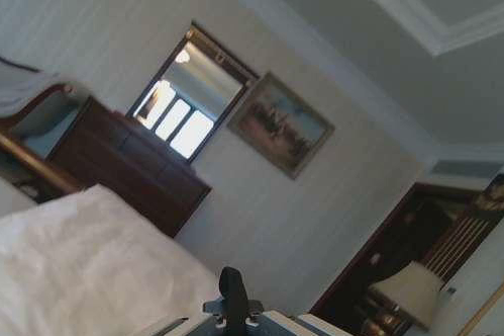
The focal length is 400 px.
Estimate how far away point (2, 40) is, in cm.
324.7
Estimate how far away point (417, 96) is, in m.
3.23
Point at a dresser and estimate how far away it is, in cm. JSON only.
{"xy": [106, 149], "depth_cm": 302.3}
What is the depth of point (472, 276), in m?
2.52
